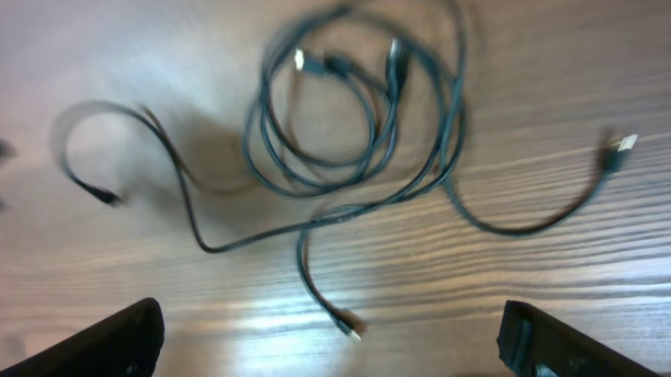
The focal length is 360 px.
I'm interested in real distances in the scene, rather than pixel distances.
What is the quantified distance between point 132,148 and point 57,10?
175 millimetres

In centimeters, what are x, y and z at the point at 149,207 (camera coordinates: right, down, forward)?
(-22.3, 2.3, 42.5)

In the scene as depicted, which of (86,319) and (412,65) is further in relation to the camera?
(86,319)

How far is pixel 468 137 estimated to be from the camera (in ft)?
1.04

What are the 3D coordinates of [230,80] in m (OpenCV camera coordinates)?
(-0.107, -0.111, 0.365)

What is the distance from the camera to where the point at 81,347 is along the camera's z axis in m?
0.07

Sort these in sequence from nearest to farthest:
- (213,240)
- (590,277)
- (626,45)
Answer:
(626,45) → (590,277) → (213,240)

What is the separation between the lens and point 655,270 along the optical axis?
0.989 ft

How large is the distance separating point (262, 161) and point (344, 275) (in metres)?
0.15

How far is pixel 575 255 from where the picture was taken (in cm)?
31.6

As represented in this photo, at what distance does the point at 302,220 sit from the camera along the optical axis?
378mm

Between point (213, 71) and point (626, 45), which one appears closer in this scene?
point (626, 45)

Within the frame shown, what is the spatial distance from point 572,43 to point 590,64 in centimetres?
2.2

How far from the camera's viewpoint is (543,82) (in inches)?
11.56

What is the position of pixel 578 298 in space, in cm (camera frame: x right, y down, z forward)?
(22.3, 10.1, 32.3)

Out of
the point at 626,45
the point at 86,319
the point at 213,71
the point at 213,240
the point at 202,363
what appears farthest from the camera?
the point at 86,319

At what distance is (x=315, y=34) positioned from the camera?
0.33 metres

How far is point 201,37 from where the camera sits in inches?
14.32

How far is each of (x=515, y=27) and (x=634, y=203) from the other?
0.18 metres

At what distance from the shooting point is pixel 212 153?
388 millimetres

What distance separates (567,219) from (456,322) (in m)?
0.14

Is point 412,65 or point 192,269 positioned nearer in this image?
point 412,65

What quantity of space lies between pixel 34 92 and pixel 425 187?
1.577 feet
